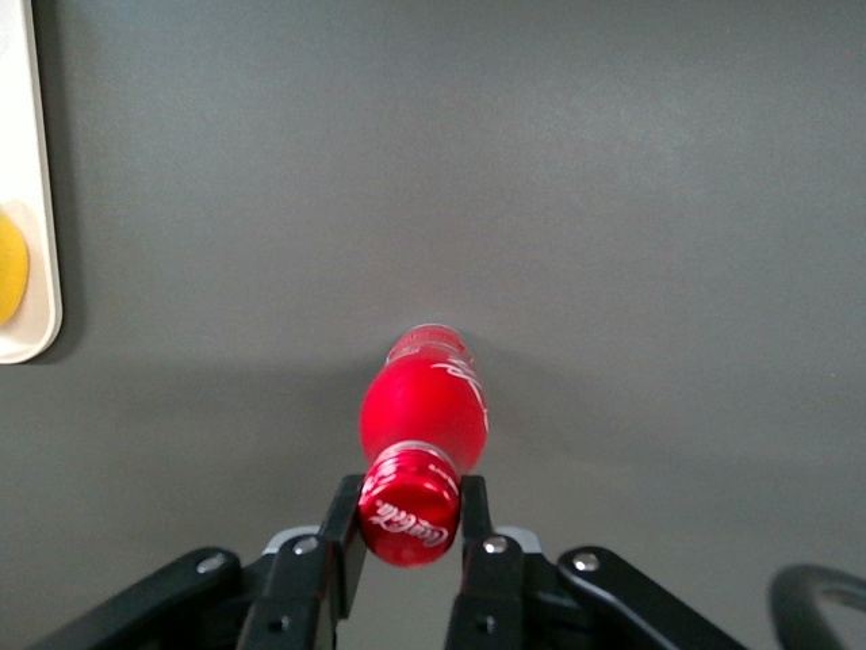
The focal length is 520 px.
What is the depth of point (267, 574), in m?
0.101
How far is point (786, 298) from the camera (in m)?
0.296
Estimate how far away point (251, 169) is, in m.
0.296
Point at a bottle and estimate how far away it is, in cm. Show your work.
Location: (422, 409)
Opposite edges: (361, 444), (483, 446)
Size in pixels = √((483 − 361)² + (446 − 444)²) = 122 px
True size ≈ 4.3 cm
Distance = focal length × true size ÷ size in pixels = 520 × 4.3 ÷ 122 = 18.3 cm
